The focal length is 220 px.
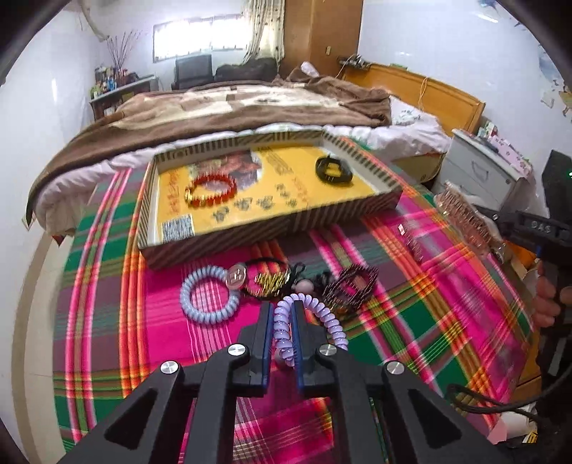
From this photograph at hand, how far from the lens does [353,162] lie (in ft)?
1.141

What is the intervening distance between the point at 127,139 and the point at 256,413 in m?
0.797

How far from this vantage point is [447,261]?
0.742 feet

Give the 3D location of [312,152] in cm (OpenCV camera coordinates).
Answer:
(5.5, -18.4, 38.2)

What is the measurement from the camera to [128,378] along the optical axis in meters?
0.120

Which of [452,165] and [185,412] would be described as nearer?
[185,412]

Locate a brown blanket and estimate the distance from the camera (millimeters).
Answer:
(228, 107), 801 millimeters

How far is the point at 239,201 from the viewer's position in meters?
0.265

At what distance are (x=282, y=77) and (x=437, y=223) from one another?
8.822 ft

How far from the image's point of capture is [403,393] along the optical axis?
4.8cm

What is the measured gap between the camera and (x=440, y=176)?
2.841 ft

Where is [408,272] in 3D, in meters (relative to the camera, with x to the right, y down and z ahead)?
(0.136, 0.025, 0.212)

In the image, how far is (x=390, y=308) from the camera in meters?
0.183

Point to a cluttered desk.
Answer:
[122,85]

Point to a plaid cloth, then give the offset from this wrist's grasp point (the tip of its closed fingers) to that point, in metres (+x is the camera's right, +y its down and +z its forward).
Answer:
(411, 321), offset (0.120, 0.032, 0.042)

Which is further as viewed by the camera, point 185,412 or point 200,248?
point 200,248

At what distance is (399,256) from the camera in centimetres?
22.7

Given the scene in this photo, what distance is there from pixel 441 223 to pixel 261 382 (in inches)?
13.54

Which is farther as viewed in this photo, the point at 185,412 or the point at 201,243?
the point at 201,243

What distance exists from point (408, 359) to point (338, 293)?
0.089m

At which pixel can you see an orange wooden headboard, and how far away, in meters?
(422, 89), 1.015 meters

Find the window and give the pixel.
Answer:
(203,40)
